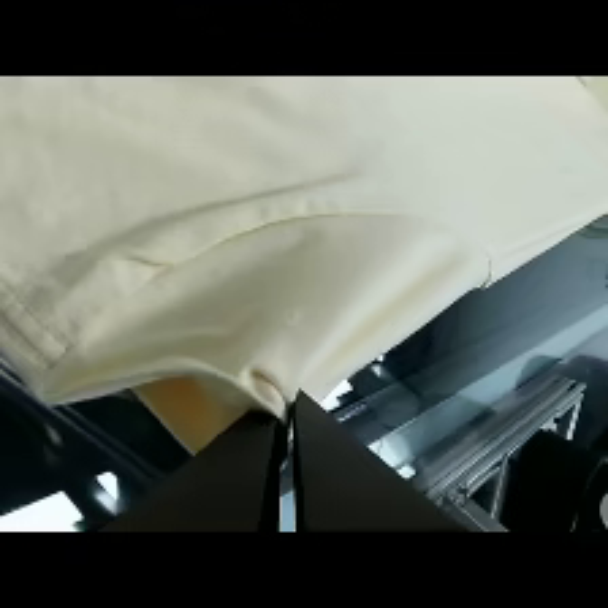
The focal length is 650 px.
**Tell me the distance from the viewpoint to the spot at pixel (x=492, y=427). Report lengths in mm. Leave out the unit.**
660

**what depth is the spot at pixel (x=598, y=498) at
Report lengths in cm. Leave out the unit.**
63.3

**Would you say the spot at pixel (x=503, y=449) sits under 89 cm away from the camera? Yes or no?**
Yes

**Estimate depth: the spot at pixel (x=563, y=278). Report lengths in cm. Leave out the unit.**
69.7

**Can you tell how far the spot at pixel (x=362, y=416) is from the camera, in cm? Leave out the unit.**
46.6

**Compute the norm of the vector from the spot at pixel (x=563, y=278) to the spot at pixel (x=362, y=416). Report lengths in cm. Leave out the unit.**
35.4

